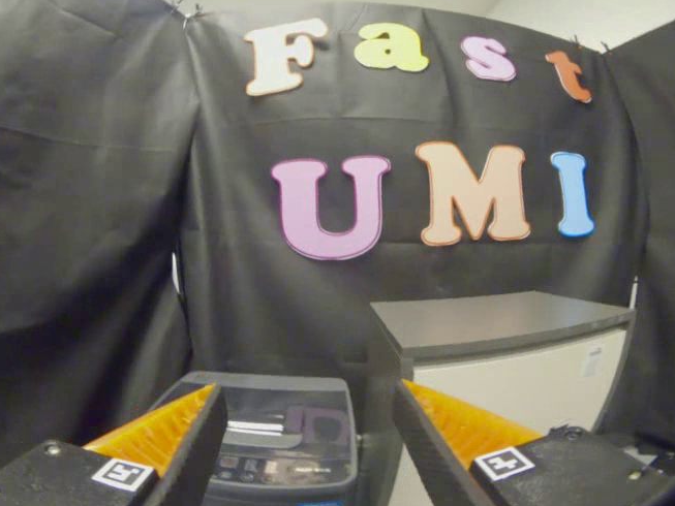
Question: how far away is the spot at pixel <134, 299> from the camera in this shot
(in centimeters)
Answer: 67.2 cm

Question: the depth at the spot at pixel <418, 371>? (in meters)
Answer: 0.392 m

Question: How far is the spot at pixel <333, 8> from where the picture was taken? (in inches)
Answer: 34.1 in

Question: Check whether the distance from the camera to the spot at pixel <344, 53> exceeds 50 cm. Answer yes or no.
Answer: yes

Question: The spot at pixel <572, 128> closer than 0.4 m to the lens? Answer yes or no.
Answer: no

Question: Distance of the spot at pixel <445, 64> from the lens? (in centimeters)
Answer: 87.6 cm

